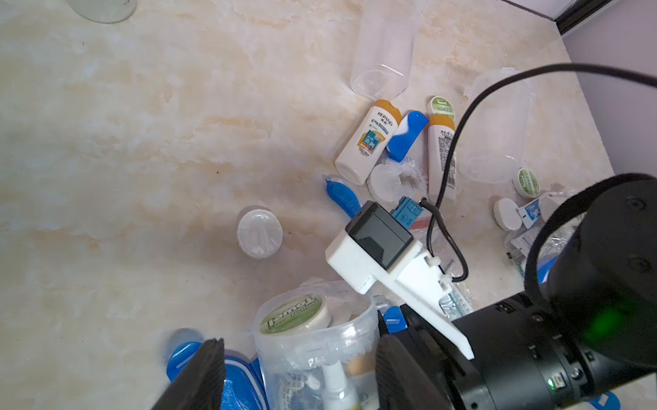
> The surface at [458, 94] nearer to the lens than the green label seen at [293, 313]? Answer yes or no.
no
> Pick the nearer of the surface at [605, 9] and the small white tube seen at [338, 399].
The nearer one is the small white tube seen at [338, 399].
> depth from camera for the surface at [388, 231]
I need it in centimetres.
It's about 17.9 centimetres away.
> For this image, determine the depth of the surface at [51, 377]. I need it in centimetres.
The camera is 20.5 centimetres from the surface at [51, 377].
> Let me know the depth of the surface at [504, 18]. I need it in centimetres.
About 64.8 centimetres.
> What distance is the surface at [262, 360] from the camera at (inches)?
Roughly 6.9 inches.
